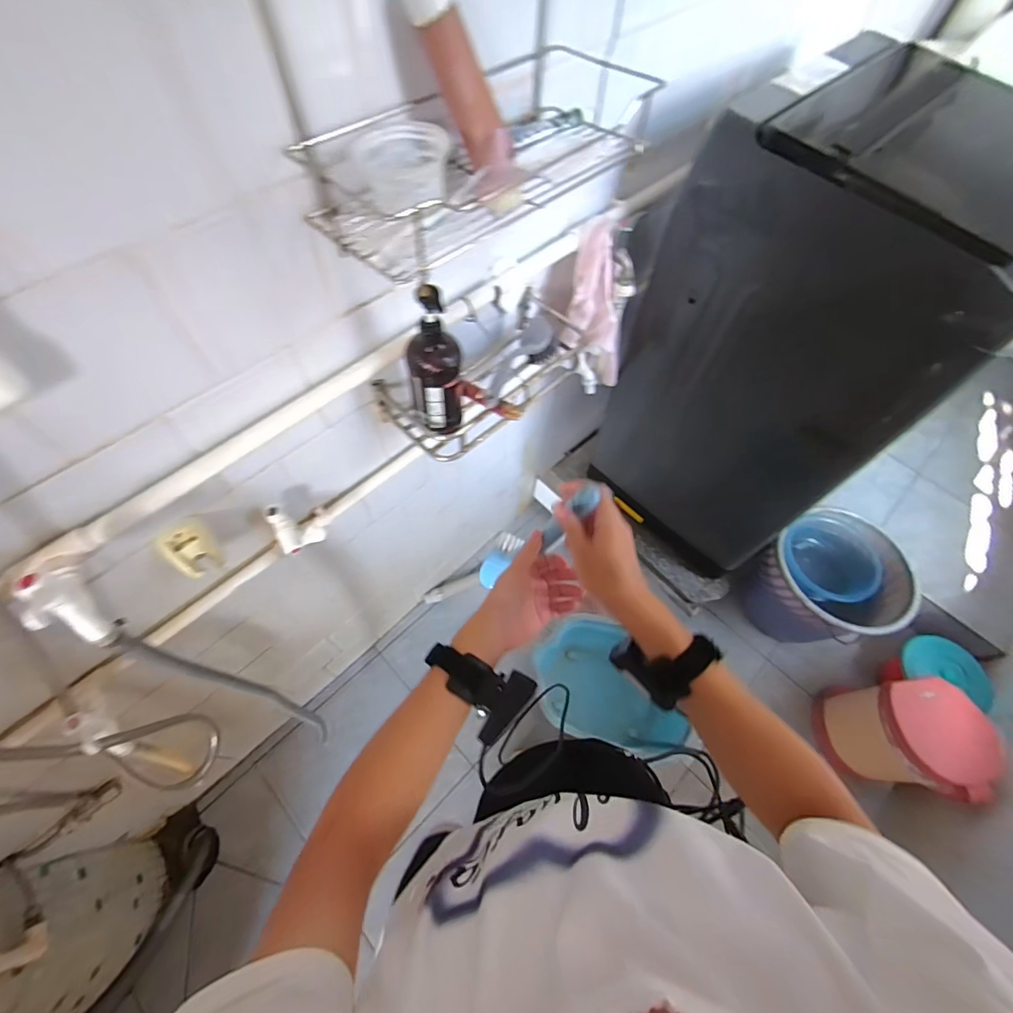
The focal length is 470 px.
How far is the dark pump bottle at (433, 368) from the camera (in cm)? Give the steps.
Opposite edges: (434, 285), (434, 433)
Physical span: about 19.0 cm
Span in the image = 433 - 285 = 148 px
Distance from the camera = focal length * physical span / span in the image = 470 * 19.0 / 148 = 60.3 cm
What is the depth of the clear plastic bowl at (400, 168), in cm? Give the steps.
Opposite edges: (348, 153), (450, 153)
Physical span: about 9.5 cm
Span in the image = 450 - 348 = 102 px
Distance from the camera = focal length * physical span / span in the image = 470 * 9.5 / 102 = 43.8 cm
